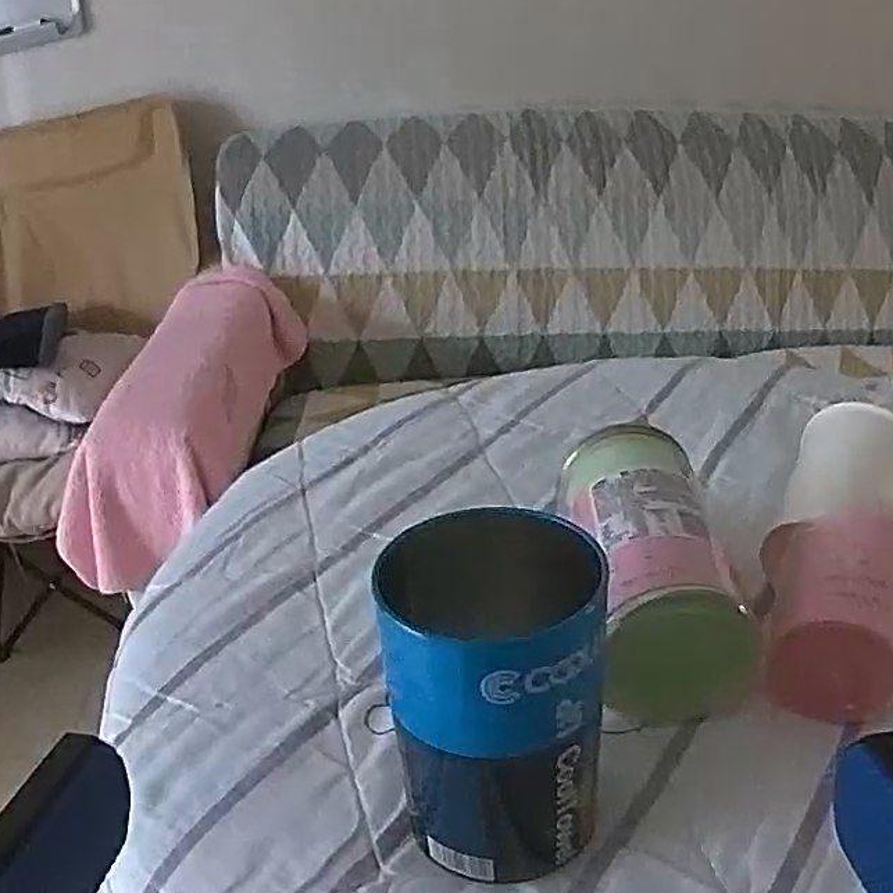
- Filling the blank in 'the pink cup at <853, 578> is to the ___ of the green-lidded can at <683, 629>', which word makes it true, left or right?
= right
- If a robot told to pick up whichever of the blue tin cup at <490, 604> or the pink cup at <853, 578> is on the left grabbed the wrong one, which did it grab?
= the pink cup
- Suppose wrapping paper unrolled sideways across the frame reached the blue tin cup at <490, 604> first and the green-lidded can at <683, 629> second. Which edge, left or right, did it start at?
= left
